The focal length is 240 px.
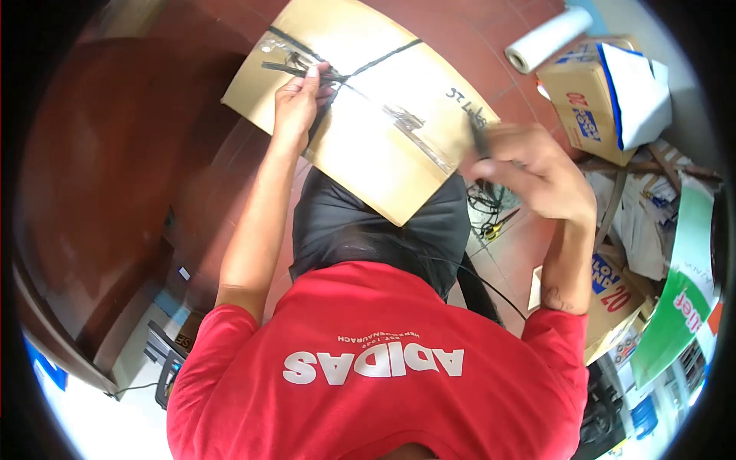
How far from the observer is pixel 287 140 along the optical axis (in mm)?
270

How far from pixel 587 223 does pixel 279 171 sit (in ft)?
1.179

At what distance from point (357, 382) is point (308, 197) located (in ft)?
1.361

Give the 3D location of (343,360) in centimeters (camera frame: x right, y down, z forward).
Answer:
(-2.8, 11.7, 20.9)

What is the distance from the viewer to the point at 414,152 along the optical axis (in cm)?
39.4

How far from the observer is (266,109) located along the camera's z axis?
1.121ft

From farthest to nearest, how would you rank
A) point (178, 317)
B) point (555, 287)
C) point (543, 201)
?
point (178, 317)
point (555, 287)
point (543, 201)

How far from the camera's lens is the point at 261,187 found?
0.281 m

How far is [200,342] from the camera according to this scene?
188 millimetres

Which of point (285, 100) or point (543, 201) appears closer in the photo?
point (543, 201)

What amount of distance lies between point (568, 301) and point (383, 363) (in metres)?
0.254

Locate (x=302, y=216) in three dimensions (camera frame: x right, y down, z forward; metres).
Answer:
(-0.153, -0.056, 0.502)

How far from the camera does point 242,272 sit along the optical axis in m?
0.285

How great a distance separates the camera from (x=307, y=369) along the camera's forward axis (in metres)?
0.193

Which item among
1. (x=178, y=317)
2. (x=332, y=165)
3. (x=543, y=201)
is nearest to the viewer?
(x=543, y=201)

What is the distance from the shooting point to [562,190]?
0.141m

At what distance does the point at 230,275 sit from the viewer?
0.284m

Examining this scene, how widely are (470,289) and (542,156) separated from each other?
0.489 metres

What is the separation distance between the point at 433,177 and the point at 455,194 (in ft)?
0.438

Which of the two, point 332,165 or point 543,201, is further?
point 332,165

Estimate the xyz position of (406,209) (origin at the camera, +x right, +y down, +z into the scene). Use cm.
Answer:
(6.6, -6.2, 44.1)

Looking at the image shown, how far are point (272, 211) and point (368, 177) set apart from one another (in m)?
0.197
